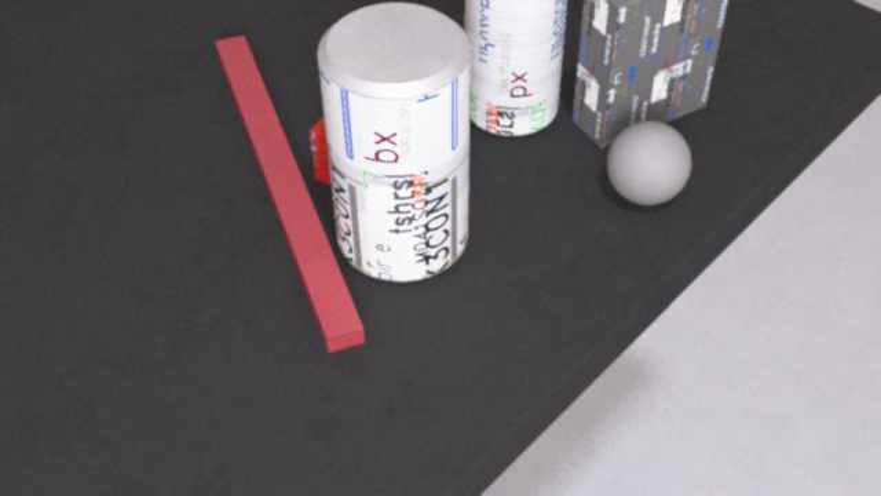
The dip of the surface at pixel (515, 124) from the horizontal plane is 90 degrees.
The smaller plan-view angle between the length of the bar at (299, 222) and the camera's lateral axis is 70 degrees.
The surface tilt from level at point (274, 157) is 0 degrees.
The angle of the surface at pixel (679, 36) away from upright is 0 degrees.
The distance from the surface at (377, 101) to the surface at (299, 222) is 12.0 centimeters.
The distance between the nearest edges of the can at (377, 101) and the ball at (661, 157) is 7.6 centimeters.
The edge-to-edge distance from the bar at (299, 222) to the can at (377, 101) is 0.5 centimeters.
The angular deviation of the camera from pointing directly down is 43 degrees.
